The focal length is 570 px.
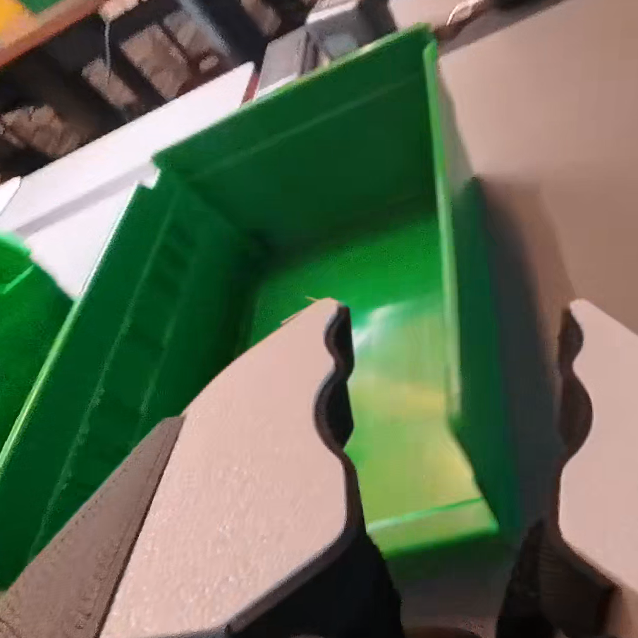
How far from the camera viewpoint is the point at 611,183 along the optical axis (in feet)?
1.032

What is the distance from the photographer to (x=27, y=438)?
0.952 ft

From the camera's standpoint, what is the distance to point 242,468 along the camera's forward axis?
8.6 centimetres

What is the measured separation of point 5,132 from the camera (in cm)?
278.6

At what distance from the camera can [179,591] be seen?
70 mm

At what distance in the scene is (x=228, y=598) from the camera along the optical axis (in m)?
0.068

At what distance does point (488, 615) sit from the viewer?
0.693ft
